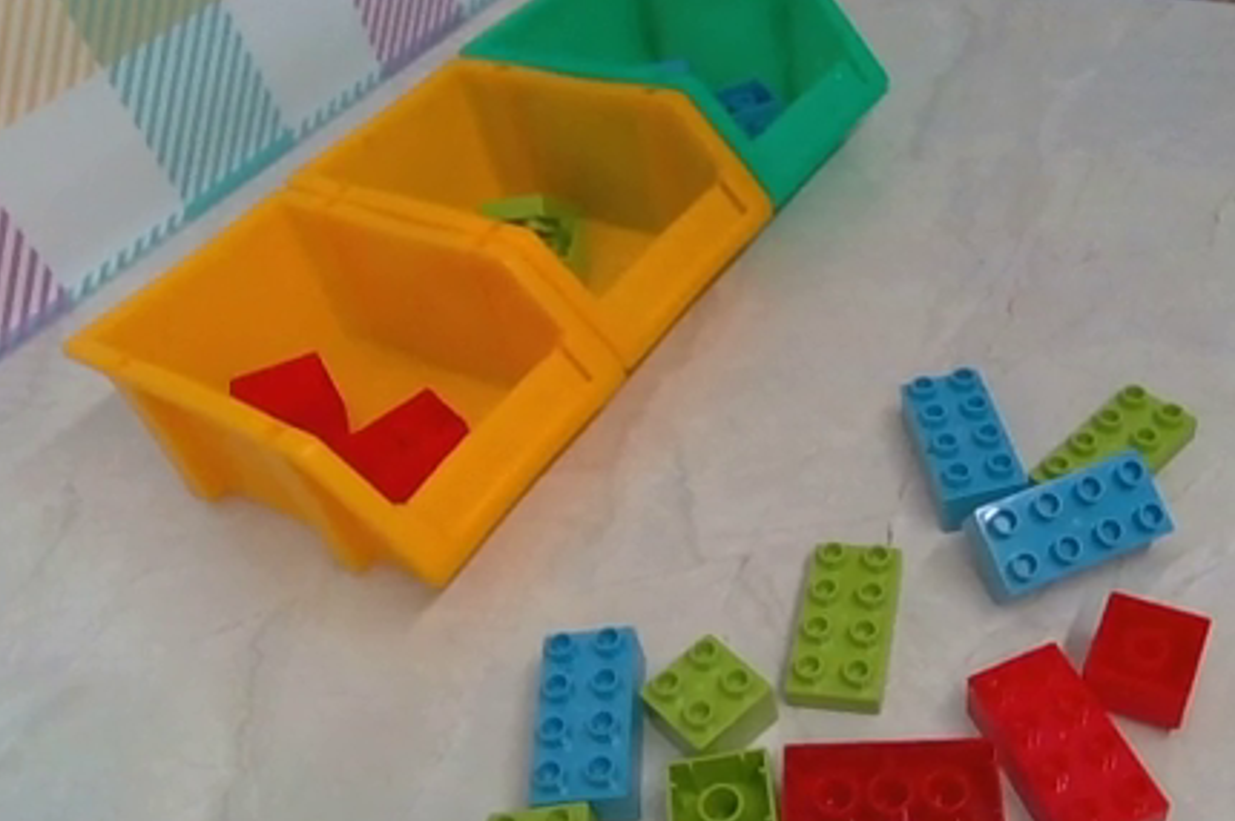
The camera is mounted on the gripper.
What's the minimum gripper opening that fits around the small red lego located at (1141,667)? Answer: 3.1 centimeters
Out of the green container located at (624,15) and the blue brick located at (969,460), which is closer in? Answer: the blue brick
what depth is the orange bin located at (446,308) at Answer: 48.0 centimeters
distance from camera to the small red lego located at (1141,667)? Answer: 34.6 centimeters
